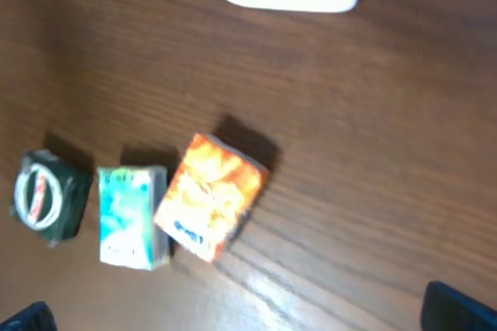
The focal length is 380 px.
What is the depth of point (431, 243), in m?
0.224
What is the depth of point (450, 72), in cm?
21.2
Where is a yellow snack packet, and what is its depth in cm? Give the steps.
Pixel: (220, 178)
Edge pixels: (180, 243), (235, 150)
Size in pixels = sqrt((235 - 180)^2 + (243 - 150)^2) = 108 px
Actual size: about 7.6 cm
Distance from the camera = focal length * actual size / size in pixels = 380 * 7.6 / 108 = 26.7 cm
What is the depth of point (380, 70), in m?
0.227
